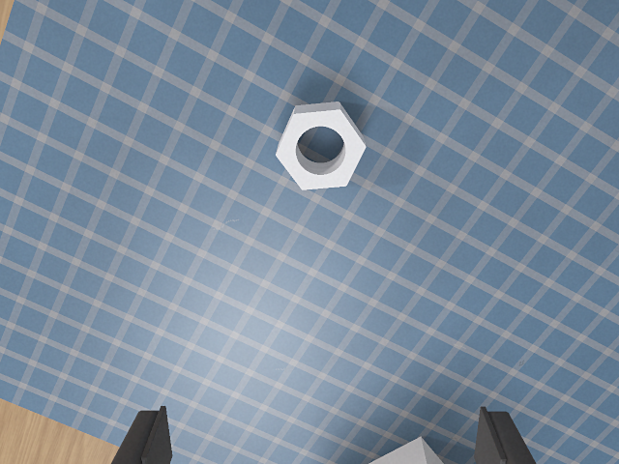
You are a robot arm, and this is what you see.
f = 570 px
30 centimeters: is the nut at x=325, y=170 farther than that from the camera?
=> No
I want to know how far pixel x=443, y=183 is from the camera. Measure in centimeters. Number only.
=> 20.5
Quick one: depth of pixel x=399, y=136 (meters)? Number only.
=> 0.198
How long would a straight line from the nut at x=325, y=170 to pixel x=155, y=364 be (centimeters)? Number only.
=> 11.2
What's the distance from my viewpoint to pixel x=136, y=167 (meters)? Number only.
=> 0.204
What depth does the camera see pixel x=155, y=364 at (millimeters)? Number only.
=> 239
